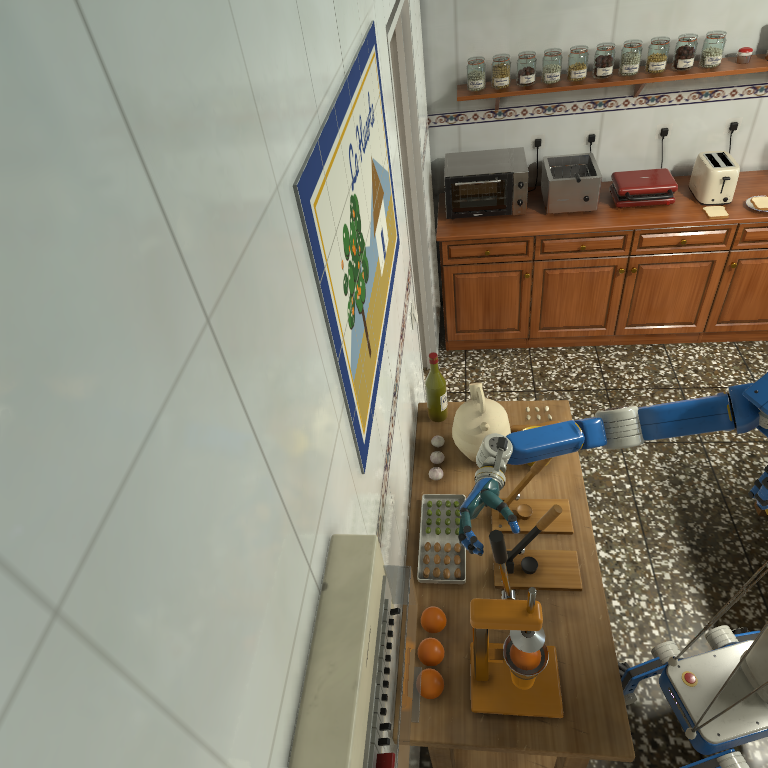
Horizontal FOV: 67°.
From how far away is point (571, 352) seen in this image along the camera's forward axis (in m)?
3.57

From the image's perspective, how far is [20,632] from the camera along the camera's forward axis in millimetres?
286

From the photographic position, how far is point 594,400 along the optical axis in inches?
128.23

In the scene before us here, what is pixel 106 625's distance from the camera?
1.156ft

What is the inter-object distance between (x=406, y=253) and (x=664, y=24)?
6.535ft

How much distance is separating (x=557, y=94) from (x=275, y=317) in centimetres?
301.2

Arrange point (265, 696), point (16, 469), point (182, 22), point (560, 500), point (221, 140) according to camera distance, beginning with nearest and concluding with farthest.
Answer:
point (16, 469), point (182, 22), point (221, 140), point (265, 696), point (560, 500)

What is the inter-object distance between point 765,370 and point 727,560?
132.8 centimetres

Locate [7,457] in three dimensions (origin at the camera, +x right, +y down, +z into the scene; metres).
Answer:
(-0.183, 0.036, 0.281)

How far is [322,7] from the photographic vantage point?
91.6 centimetres

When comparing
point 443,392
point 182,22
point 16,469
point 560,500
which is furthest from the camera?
point 443,392

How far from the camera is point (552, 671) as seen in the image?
1.45 metres

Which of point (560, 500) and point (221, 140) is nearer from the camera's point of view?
point (221, 140)

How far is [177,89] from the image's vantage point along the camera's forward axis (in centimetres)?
45.3

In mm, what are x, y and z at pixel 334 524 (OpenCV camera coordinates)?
(-79, 225, 920)

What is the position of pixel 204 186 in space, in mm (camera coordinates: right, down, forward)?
(-154, -170, 495)

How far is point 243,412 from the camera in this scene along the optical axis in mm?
568

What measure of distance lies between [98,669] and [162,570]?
0.266 feet

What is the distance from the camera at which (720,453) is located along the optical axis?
9.493ft

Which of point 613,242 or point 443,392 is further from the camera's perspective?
point 613,242

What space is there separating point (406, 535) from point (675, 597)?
1331 mm

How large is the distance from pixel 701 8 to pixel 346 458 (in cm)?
304.2

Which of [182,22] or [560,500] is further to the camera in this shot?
[560,500]
